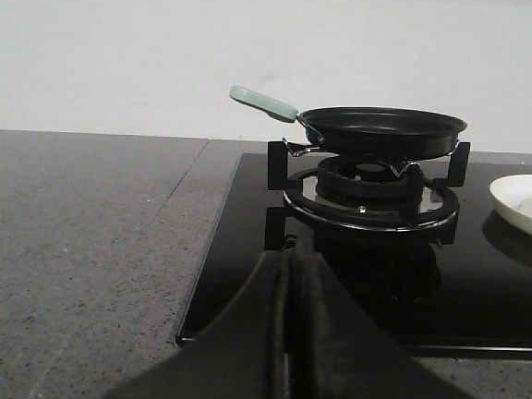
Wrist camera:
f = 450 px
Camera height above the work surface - 0.167 metres
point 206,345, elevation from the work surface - 0.121 metres
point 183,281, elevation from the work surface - 0.000 metres
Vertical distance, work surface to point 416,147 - 0.080 metres
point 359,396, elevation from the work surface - 0.125 metres
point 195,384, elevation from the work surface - 0.125 metres
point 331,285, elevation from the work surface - 0.116 metres
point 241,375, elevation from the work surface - 0.124 metres
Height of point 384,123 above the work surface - 0.072 metres
